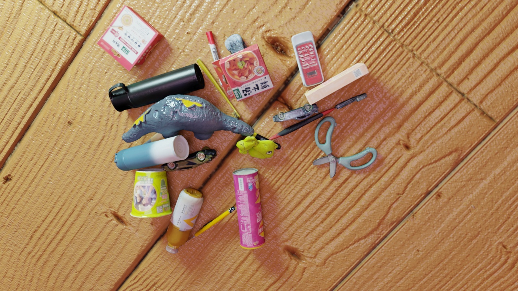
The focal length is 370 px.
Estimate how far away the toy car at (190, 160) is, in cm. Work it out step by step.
Edge pixels: (166, 171), (215, 150)
Real size across the view ≈ 14.5 cm
Size in the image = √((215 - 166)² + (171 - 150)²) = 53 px
Distance = focal length · real size / size in the image = 370 · 14.5 / 53 = 101.2 cm
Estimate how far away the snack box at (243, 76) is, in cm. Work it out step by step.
Edge pixels: (220, 82), (265, 64)
Real size across the view ≈ 12.1 cm
Size in the image = √((265 - 220)² + (82 - 64)²) = 48 px
Distance = focal length · real size / size in the image = 370 · 12.1 / 48 = 93.3 cm
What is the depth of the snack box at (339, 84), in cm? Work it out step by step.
Edge pixels: (306, 99), (366, 66)
Real size across the view ≈ 17.0 cm
Size in the image = √((366 - 306)² + (99 - 66)²) = 68 px
Distance = focal length · real size / size in the image = 370 · 17.0 / 68 = 92.5 cm
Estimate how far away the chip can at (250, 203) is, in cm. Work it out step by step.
Edge pixels: (245, 168), (253, 248)
Real size across the view ≈ 22.2 cm
Size in the image = √((253 - 245)² + (248 - 168)²) = 80 px
Distance = focal length · real size / size in the image = 370 · 22.2 / 80 = 102.7 cm
